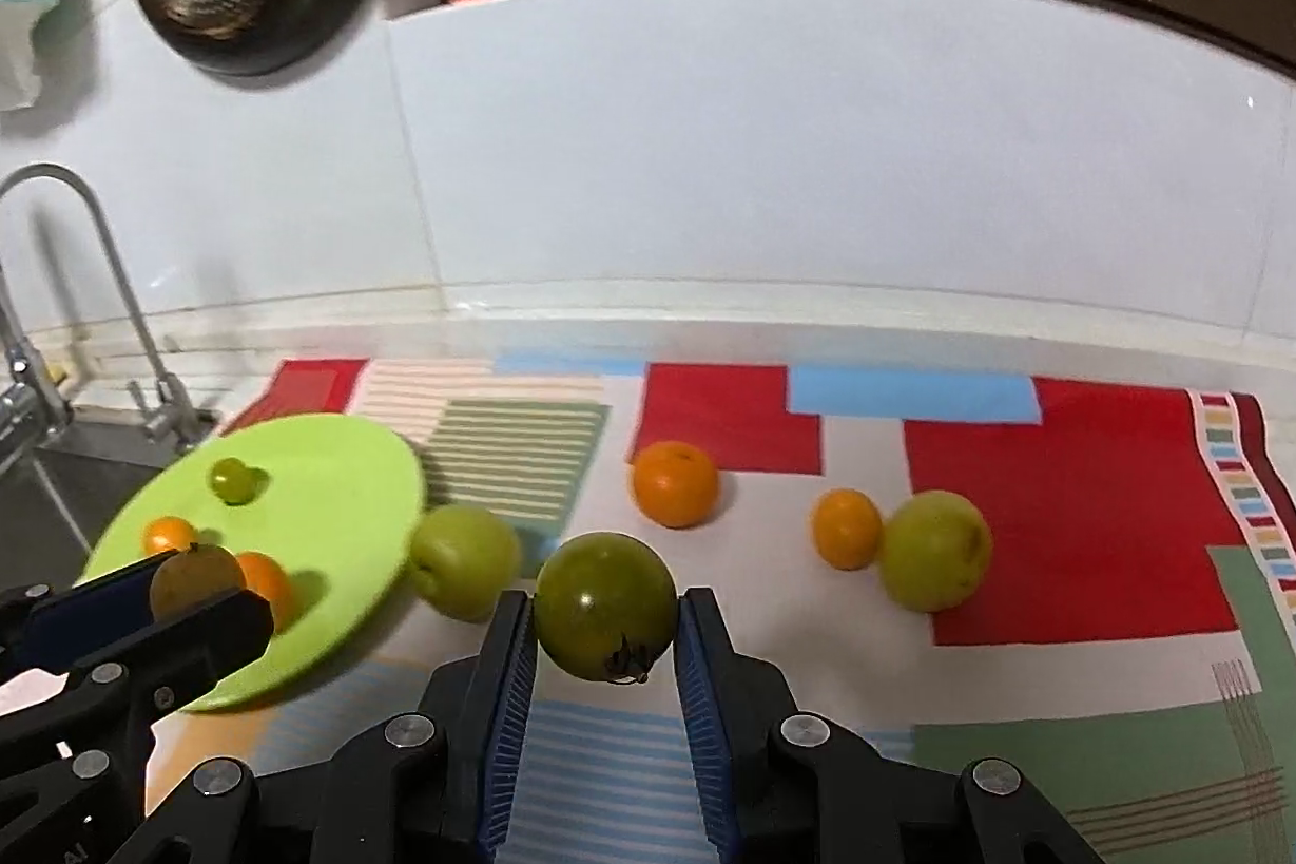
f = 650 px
If a robot cleared objects in order of distance from the camera, nearest first, would the green tomato-like fruit located at (603,617) be cleared before the green apple located at (466,559)?
a) no
b) yes

b

Suppose someone insists the green apple located at (466,559) is not farther from the camera than the green tomato-like fruit located at (603,617). Are they wrong or right?
a) wrong
b) right

a

